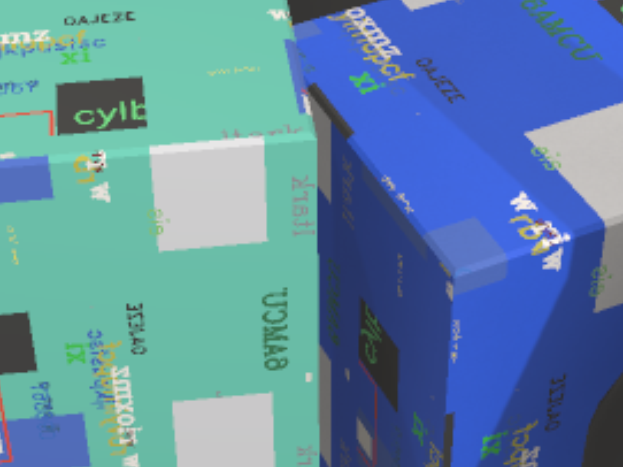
How much distance separates the camera from the point at [150, 221]? Report lengths in inches. Return JSON. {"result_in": 9.2}
How much distance separates the camera from the point at [368, 238]? Report lengths in inches. Return JSON. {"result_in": 11.1}
How much distance separates the camera from the point at [444, 440]? Report lengths in inches. Return JSON. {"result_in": 10.9}
How much distance separates the camera from the point at [21, 291]? Report lengths in inches. Return JSON. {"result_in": 9.4}
How much distance separates the camera from the point at [120, 205]? Report lengths in inches. Return JSON. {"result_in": 9.1}
How much distance separates the camera from the point at [382, 31]? Report lengths in inches. Return JSON. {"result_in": 11.8}
What's the distance from my viewpoint to the point at [332, 281]? Report lengths in inches. Return JSON. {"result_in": 12.0}
Using depth, how far is the point at [150, 221] from the point at [21, 291]? Report lengths in inches. Return JSON. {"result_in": 0.9}
